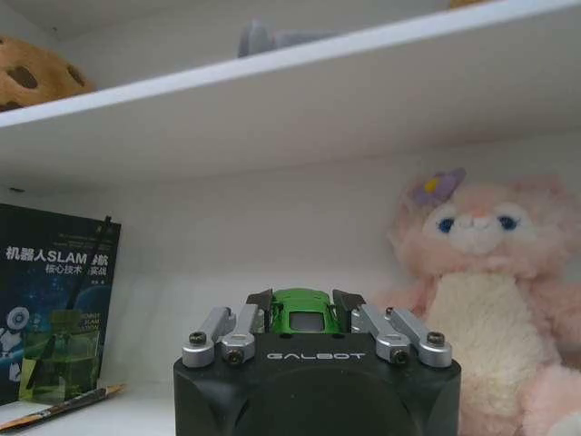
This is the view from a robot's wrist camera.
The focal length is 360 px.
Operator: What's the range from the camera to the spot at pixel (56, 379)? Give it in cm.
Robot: The camera is 45.1 cm from the spot at pixel (56, 379).
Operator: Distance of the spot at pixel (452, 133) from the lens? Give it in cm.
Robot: 43.8 cm, roughly.
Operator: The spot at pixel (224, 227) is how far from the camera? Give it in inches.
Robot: 21.9 in from the camera.
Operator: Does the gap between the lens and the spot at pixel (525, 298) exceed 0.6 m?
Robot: No
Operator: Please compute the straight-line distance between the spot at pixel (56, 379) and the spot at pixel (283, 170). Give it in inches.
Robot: Somewhere around 16.2 in.
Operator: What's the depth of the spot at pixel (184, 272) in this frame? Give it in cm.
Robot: Roughly 56.4 cm from the viewpoint.
